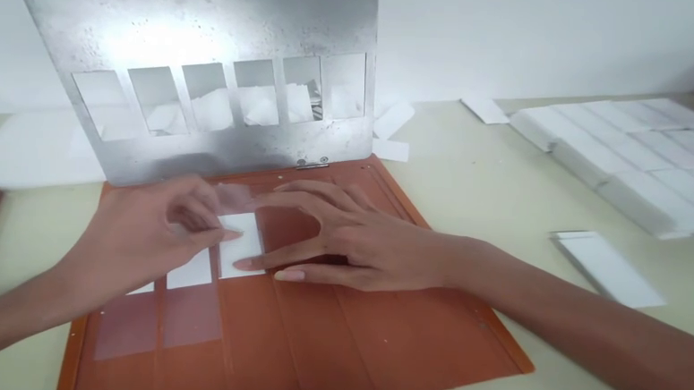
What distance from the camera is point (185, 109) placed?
0.235 m

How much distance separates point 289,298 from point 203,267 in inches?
3.06

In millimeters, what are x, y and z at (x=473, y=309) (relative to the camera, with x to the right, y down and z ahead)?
(92, 117, 252)

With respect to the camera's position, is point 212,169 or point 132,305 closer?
point 132,305

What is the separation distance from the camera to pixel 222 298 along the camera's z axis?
0.204m

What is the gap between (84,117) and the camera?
199mm

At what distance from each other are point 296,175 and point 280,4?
0.658ft

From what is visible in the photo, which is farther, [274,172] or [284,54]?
[274,172]

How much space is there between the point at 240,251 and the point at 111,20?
0.272 meters

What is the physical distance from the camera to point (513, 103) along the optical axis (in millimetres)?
524

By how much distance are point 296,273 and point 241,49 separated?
25.6cm

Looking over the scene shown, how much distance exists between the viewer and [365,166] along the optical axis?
0.339 m

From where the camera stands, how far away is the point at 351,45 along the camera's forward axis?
10.71 inches

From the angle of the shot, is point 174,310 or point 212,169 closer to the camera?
point 174,310

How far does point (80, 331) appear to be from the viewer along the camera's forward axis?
159mm

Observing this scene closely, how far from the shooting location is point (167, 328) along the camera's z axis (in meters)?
0.179

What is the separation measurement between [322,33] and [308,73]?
73 mm

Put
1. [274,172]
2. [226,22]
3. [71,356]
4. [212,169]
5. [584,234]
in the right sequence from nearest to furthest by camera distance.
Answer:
[71,356]
[226,22]
[212,169]
[274,172]
[584,234]

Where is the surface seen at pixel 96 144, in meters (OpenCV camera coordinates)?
(-0.232, -0.064, 0.214)

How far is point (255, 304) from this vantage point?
0.682 feet

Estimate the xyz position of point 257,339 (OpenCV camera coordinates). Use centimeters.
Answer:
(-6.2, 13.7, 19.3)

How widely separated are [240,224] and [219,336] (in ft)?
0.380

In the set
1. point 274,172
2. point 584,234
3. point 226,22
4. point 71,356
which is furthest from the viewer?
point 584,234
